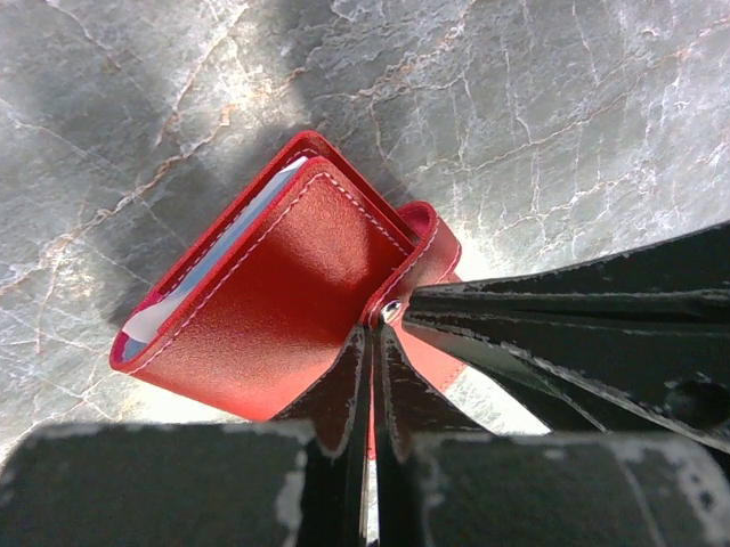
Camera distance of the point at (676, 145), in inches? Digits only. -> 7.9
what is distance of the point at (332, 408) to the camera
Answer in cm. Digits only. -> 8.5
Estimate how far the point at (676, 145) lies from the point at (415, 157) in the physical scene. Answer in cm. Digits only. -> 12.9
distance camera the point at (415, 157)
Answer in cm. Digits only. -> 14.6
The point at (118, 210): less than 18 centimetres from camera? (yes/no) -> yes
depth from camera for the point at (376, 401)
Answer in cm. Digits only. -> 9.3
